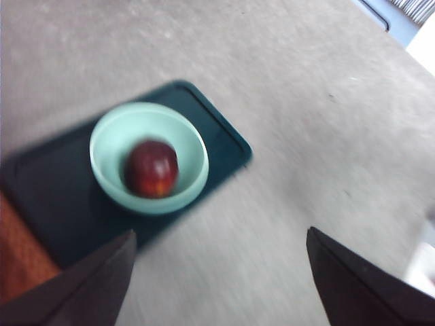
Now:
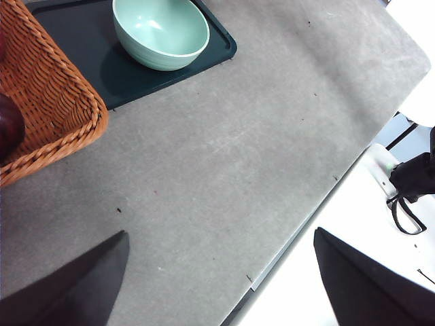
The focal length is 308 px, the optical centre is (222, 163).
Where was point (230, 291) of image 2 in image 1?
out of view
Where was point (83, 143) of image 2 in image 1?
out of view
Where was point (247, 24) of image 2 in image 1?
[261, 115]
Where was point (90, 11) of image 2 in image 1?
[80, 144]
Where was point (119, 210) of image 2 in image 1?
out of view
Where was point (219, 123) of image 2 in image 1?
[236, 263]
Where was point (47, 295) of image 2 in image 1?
on the gripper
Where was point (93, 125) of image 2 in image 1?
out of view
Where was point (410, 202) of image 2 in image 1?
out of view
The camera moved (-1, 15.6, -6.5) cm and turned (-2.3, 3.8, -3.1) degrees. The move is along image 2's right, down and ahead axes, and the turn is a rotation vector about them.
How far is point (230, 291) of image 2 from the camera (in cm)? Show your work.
Same point in image 1: out of view, so can't triangulate
Estimated depth ≈ 33.0 cm
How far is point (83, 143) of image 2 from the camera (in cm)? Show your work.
Same point in image 1: out of view, so can't triangulate
Estimated depth ≈ 26.9 cm
